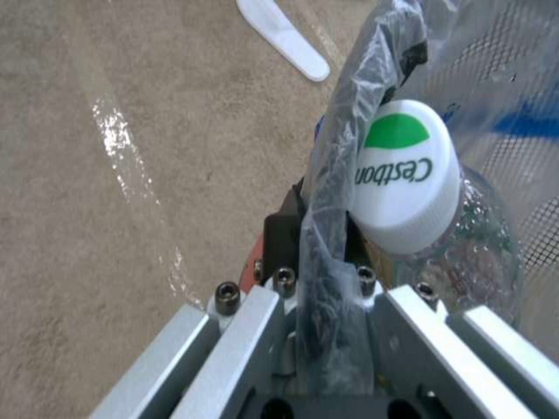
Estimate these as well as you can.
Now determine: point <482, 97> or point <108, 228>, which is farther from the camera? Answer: Point <108, 228> is deeper.
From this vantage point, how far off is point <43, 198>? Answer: Looks like 38.8 cm.
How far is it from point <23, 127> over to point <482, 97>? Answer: About 55.6 cm apart.
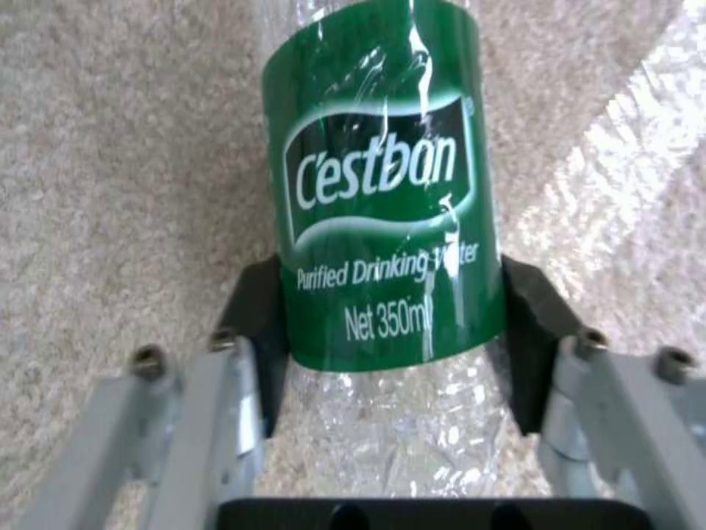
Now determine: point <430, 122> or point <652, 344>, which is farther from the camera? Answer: Point <652, 344> is deeper.
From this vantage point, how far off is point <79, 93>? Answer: Looks like 11.0 cm.
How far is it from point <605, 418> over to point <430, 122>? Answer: About 6.2 cm apart.
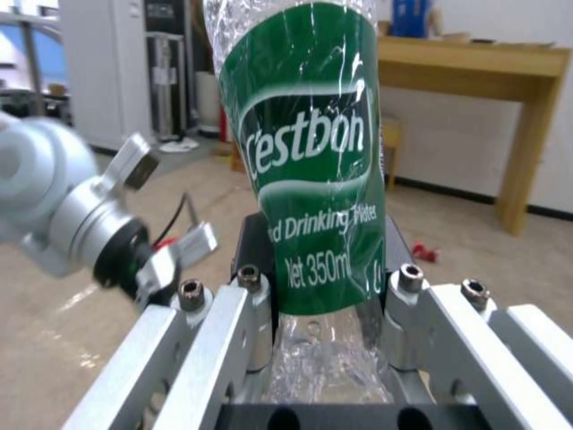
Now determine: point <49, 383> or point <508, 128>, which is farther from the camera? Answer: Point <508, 128> is deeper.
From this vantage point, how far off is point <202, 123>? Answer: Looks like 308.6 cm.
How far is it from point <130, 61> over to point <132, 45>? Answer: About 9.1 cm apart.
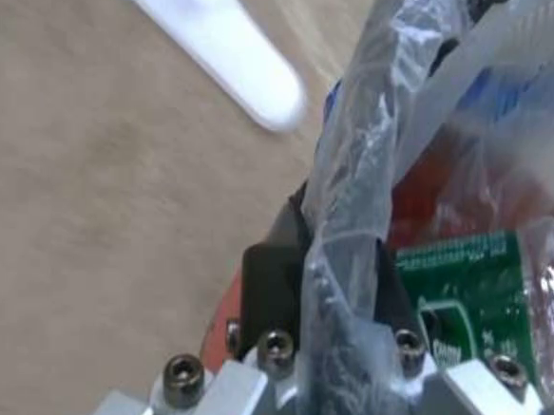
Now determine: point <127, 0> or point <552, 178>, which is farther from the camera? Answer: Point <127, 0> is deeper.
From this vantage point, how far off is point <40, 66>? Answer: Looks like 45.4 cm.
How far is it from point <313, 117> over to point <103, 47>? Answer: About 25.2 cm apart.
